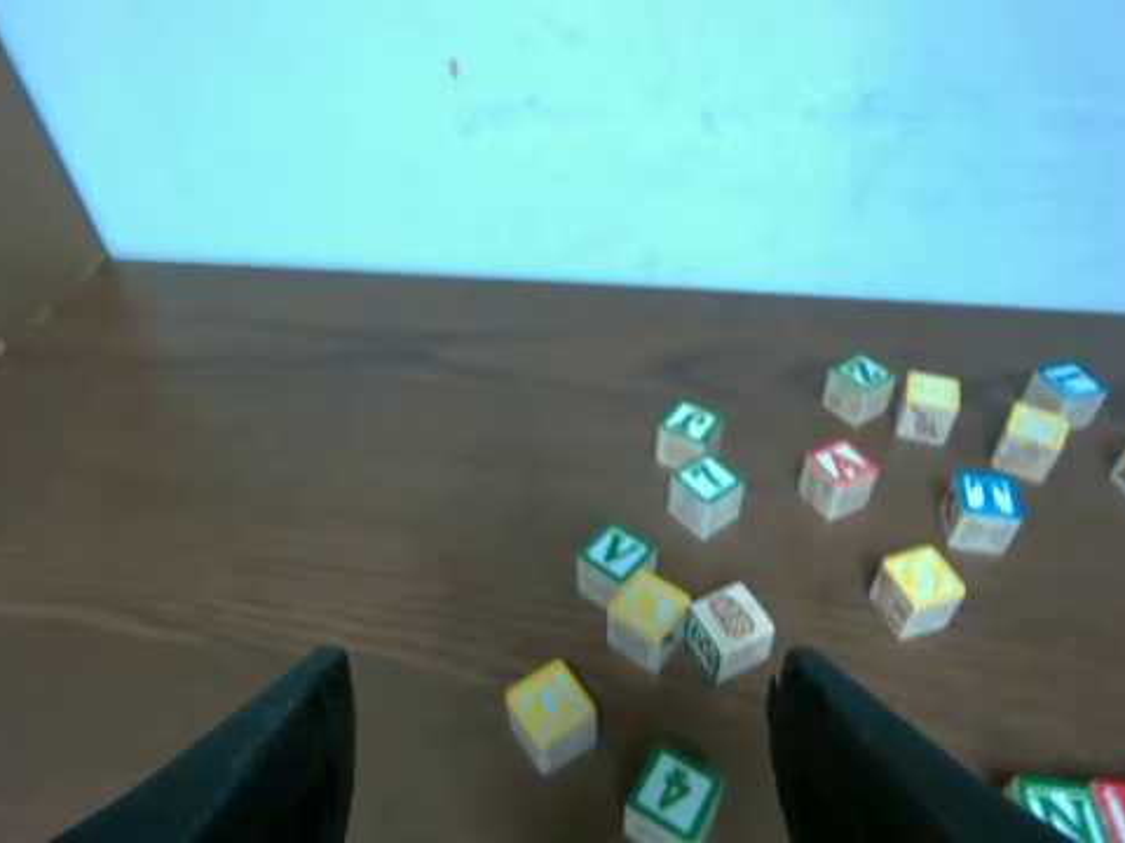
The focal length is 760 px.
Q: Is the yellow cube located at (648, 610) too wide for the jaws at an opening of 0.05 m?
Options: No | Yes
A: No
Q: Based on the image, is the block located at (554, 715) less than 0.016 m across?
Options: No | Yes
A: No
